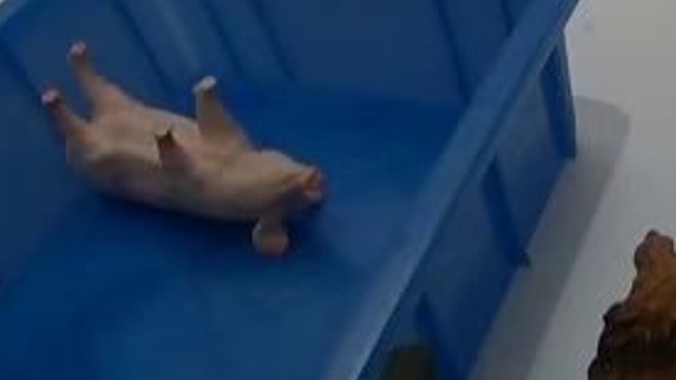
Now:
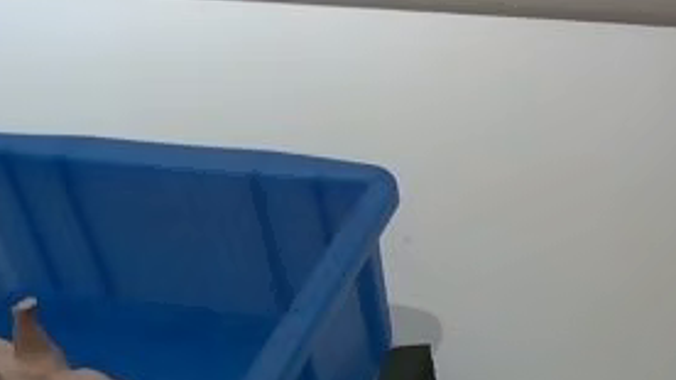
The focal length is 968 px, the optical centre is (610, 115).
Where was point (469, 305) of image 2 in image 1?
[657, 99]
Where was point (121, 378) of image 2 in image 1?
[305, 161]
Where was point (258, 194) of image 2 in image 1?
out of view
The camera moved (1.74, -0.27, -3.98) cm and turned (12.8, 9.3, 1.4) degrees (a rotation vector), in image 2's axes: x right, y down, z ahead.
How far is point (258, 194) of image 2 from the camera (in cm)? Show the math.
Match in image 1: out of view, so can't triangulate
Depth by eye: about 33.5 cm
